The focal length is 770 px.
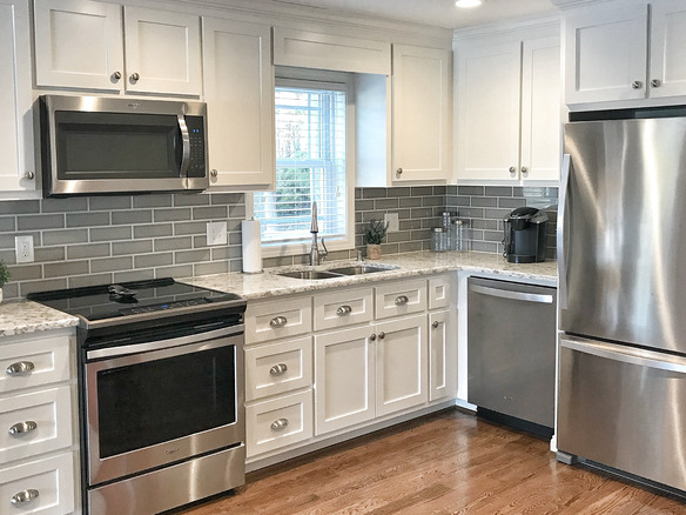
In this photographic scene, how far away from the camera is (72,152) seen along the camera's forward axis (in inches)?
119

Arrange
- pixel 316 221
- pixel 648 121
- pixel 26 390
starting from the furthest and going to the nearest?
pixel 316 221
pixel 648 121
pixel 26 390

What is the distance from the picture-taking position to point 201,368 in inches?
125

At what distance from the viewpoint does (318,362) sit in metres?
3.73

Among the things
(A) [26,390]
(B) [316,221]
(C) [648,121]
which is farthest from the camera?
(B) [316,221]

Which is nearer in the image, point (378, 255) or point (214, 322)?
point (214, 322)

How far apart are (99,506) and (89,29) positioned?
188 cm

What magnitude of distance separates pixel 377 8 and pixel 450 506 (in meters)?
2.45

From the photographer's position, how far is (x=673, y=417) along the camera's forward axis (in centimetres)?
332

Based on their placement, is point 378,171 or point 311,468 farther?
point 378,171

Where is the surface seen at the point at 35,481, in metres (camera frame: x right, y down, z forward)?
(-1.12, 0.81, 2.79)

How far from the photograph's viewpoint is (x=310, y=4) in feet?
12.6

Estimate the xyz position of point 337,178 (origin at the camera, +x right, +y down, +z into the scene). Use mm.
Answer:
(-32, -465, 4536)

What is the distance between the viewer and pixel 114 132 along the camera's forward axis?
3.14 m

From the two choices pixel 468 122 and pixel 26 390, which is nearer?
pixel 26 390

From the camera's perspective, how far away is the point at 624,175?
3347mm

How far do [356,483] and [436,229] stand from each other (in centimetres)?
197

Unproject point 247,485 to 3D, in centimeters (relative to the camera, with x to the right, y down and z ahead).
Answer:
(-43, 103, 349)

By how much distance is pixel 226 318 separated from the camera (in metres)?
3.24

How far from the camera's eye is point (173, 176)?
3307 millimetres

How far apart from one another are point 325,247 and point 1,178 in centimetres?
196

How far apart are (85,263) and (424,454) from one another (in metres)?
1.88
